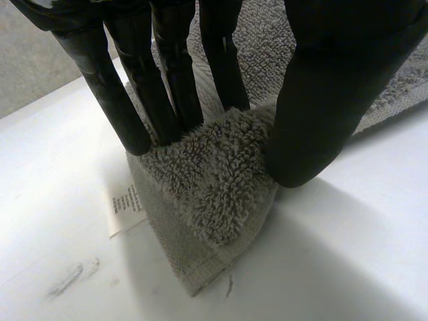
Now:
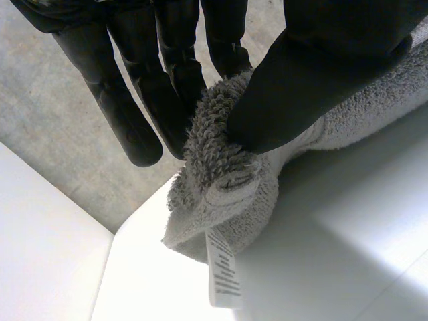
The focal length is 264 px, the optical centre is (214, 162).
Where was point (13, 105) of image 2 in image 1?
out of view
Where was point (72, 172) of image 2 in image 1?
out of view
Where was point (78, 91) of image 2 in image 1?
out of view
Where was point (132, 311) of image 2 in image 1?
out of view
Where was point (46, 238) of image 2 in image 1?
out of view
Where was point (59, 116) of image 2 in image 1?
out of view
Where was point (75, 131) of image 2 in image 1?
out of view
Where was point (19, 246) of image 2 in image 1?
out of view
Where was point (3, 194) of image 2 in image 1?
out of view
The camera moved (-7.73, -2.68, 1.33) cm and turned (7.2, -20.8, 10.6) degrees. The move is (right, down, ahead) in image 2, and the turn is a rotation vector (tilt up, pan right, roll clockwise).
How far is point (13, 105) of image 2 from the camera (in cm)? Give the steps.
In image 1: out of view, so can't triangulate
Estimated depth ≈ 54.8 cm
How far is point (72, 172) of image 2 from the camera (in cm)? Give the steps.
In image 1: out of view, so can't triangulate
Estimated depth ≈ 60.4 cm
